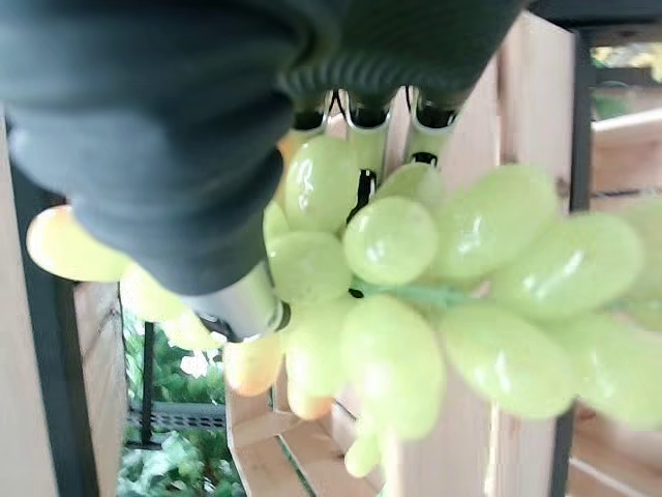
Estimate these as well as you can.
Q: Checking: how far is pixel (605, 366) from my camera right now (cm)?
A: 8.3 centimeters.
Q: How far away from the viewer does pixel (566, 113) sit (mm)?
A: It's about 222 millimeters away.
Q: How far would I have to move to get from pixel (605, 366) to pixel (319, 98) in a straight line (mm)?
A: Just about 110 millimeters.
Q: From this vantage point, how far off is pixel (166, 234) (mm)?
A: Close to 58 millimeters.
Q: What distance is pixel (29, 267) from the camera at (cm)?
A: I'd estimate 21.0 centimeters.
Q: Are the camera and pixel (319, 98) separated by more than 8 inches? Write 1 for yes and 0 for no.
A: 0
